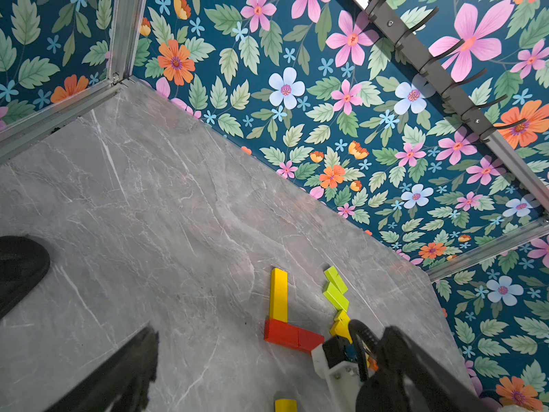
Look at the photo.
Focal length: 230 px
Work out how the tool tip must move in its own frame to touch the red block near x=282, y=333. The hand-frame displacement from the fingertips to the red block near x=282, y=333 is 1.2 centimeters to the right, 24.9 centimeters down and 18.3 centimeters forward.
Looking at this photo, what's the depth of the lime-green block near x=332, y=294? The depth is 48.6 centimeters.
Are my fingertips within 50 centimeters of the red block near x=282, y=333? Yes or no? Yes
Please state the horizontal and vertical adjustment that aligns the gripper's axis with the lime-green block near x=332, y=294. Move the gripper 12.1 centimeters to the right and 28.4 centimeters down.
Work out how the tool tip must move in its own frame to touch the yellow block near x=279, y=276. The fingertips will meet the yellow block near x=279, y=276 after a gripper-frame move of 0.9 centimeters to the right, 21.5 centimeters down and 26.8 centimeters forward.
